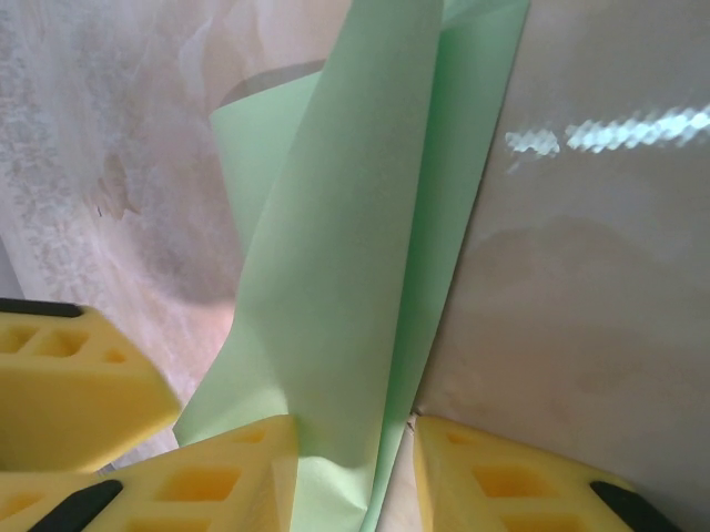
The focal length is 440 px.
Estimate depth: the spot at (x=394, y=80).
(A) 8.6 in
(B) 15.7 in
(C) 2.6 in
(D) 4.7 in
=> C
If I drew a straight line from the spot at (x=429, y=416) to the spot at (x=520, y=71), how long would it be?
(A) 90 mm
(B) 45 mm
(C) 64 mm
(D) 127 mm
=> C
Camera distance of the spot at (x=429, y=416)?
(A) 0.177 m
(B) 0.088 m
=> B
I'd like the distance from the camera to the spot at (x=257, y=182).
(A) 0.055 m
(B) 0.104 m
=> B
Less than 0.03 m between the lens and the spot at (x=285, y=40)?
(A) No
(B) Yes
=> A
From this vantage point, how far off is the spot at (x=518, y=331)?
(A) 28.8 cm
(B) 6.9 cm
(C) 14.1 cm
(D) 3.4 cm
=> B
